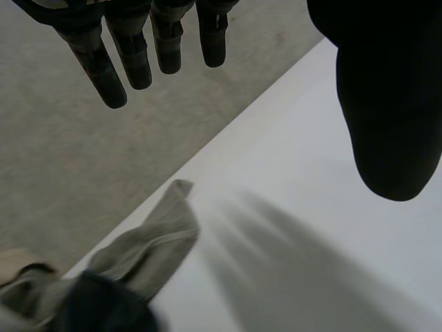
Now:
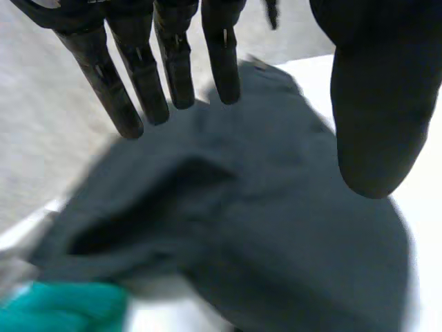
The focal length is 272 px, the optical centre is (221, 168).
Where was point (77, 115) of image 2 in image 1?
[192, 59]
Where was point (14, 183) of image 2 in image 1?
[137, 151]
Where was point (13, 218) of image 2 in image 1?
[141, 190]
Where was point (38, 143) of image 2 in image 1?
[155, 100]
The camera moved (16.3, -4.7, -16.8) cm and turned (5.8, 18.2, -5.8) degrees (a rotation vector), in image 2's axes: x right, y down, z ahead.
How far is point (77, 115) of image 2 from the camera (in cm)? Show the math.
In image 1: (192, 59)
Lens distortion: small
Corrected for the turn = (192, 59) rotated by (-5.8, -18.2, 5.8) degrees = (112, 76)
Disparity in y = 76 − 115 = -39 px
Pixels from centre = 76 − 168 = -92 px
Depth = (focal length × move down − pixels from centre × move ahead) / disparity = (272 × (-4.7) − (-92) × (-16.8)) / (-39) = (-1278.4 − 1545.6) / (-39) = -2824 / (-39) = 72.4 cm
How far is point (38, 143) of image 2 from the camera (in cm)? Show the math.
In image 1: (155, 100)
Lens distortion: small
Corrected for the turn = (155, 100) rotated by (-5.8, -18.2, 5.8) degrees = (62, 110)
Disparity in y = 110 − 143 = -33 px
Pixels from centre = 110 − 168 = -58 px
Depth = (focal length × move down − pixels from centre × move ahead) / disparity = (272 × (-4.7) − (-58) × (-16.8)) / (-33) = (-1278.4 − 974.4) / (-33) = -2252.8 / (-33) = 68.3 cm
